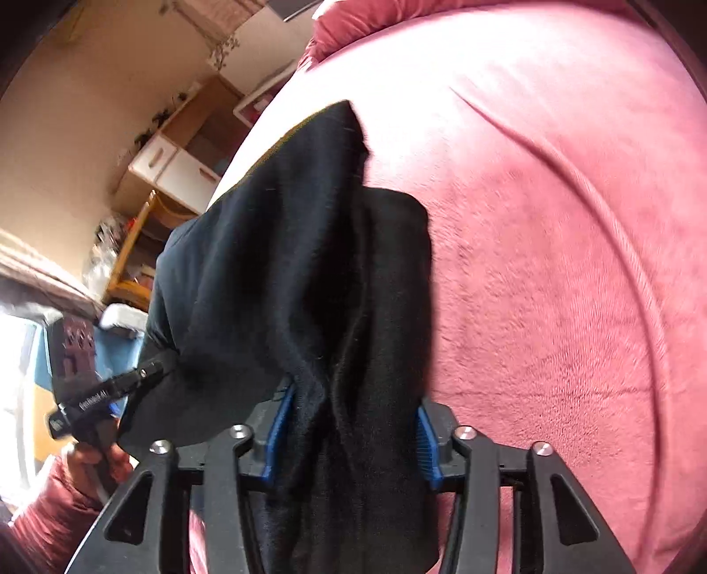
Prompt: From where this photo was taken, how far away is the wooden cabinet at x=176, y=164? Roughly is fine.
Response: 104 cm

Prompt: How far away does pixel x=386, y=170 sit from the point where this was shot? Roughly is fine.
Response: 19 cm

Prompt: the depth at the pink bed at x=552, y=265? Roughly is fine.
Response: 10 cm

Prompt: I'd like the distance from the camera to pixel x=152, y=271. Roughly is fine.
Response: 107 cm

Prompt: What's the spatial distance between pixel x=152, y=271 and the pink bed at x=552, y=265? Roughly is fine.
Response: 146 cm

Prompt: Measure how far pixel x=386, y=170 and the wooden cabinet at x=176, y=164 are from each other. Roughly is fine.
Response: 140 cm

